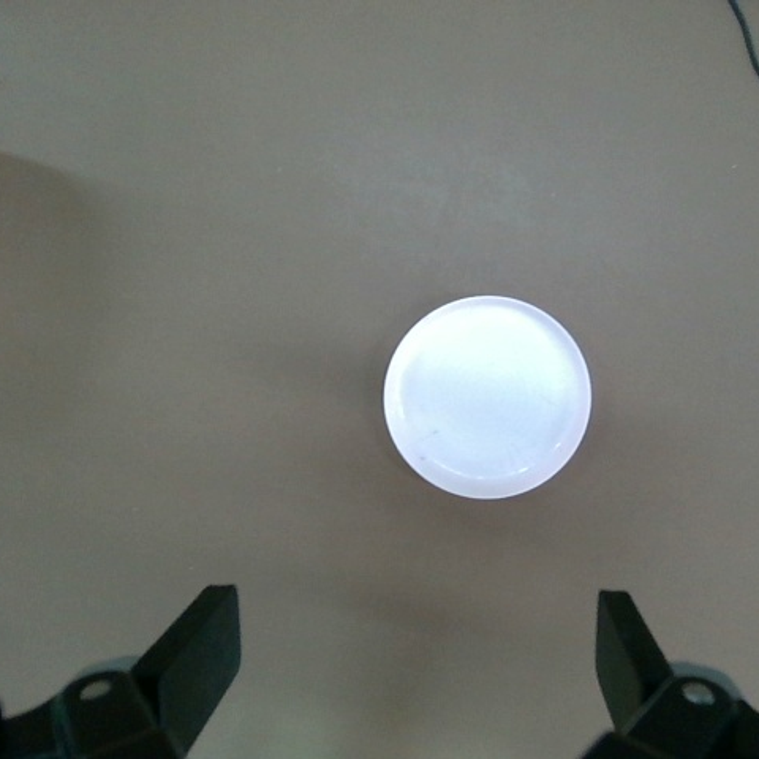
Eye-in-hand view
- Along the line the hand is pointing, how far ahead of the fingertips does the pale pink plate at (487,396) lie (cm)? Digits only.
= 40.2
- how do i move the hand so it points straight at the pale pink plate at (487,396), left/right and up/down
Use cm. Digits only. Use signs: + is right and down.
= [3.6, 0.0]
